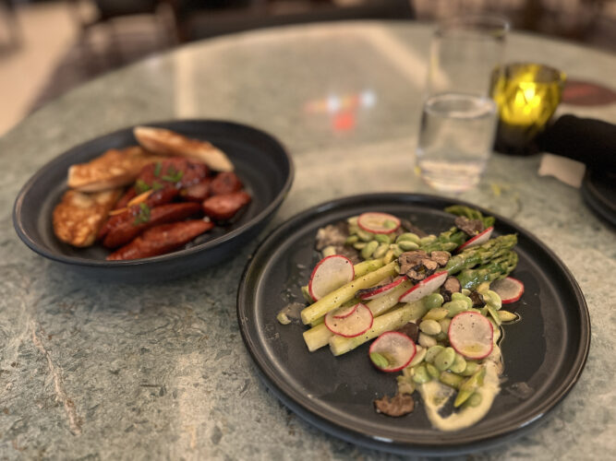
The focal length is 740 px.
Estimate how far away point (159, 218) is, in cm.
53.9
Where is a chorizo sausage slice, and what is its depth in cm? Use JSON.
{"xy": [162, 240], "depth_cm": 52.0}
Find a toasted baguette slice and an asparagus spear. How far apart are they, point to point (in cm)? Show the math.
Toasted baguette slice: at (182, 147), depth: about 61.0 cm
Asparagus spear: at (345, 292), depth: about 47.9 cm
Offset in the image plane: about 16.8 cm
Depth offset = 61.0 - 47.9 = 13.1 cm
Straight-line distance = sqrt(offset in the image plane^2 + depth offset^2) = sqrt(16.8^2 + 13.1^2) = 21.3 cm
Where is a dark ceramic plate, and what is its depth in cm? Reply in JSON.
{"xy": [354, 376], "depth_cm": 44.9}
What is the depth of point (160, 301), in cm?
52.2
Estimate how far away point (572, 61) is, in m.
0.840
